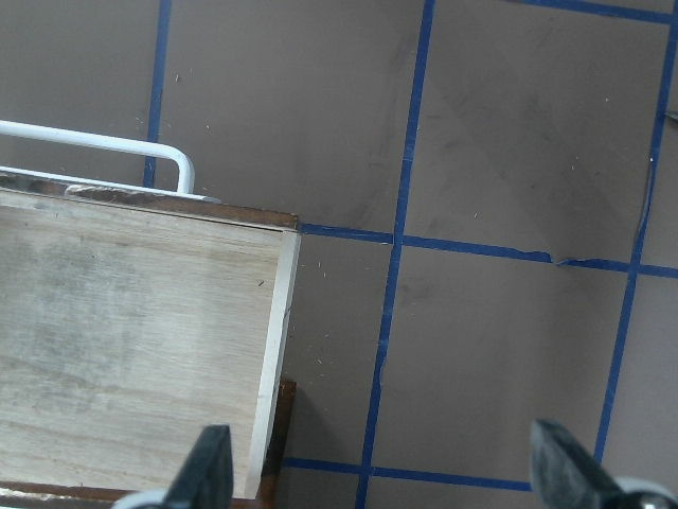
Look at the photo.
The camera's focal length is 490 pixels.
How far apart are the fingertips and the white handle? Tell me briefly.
About 29.4 cm straight-line.

